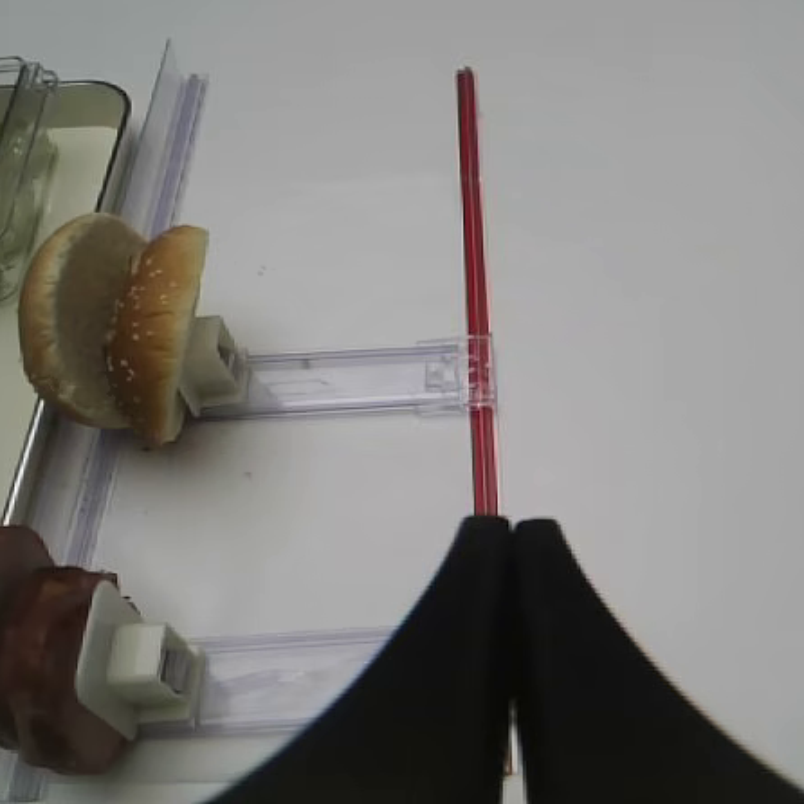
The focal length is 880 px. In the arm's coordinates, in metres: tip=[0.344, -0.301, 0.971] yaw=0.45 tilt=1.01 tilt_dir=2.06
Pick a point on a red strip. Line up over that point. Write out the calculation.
Red strip: pixel (473, 282)
Going straight down, the gripper lands at: (541, 782)
Gap right in the picture ≈ -0.026 m
Gap up in the picture ≈ 0.200 m
Picture right, in the arm's axes = (cos(yaw), sin(yaw)) = (cos(0.45), sin(0.45)) = (0.900, 0.435)
Picture up, in the arm's axes = (-sin(yaw), cos(yaw)) = (-0.435, 0.900)
Move = gap right × picture right + gap up × picture up = -0.026 × (0.900, 0.435) + 0.200 × (-0.435, 0.900) = (-0.110, 0.169) m
Target = tip + move = (0.344, -0.301) + (-0.110, 0.169) = (0.234, -0.132) m
Distance to move = √((-0.110)² + 0.169²) = 0.202 m
Lined up to begin with (within 0.02 m)? 0.202 ≥ 0.02, so no
